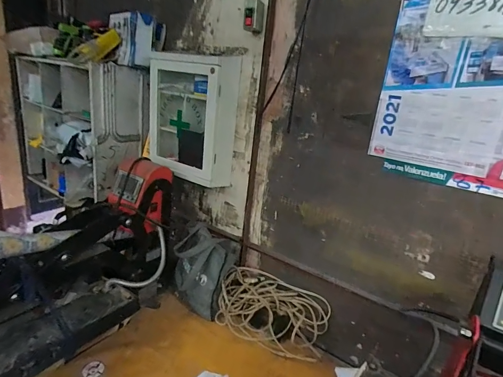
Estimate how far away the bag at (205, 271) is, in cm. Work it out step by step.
Endpoints: (223, 238), (194, 312)
Real size ≈ 27.8 cm
Size in the image = √((223 - 194)² + (312 - 238)²) = 79 px
Focal length ≈ 310 px
Depth = focal length · real size / size in the image = 310 · 27.8 / 79 = 109.1 cm
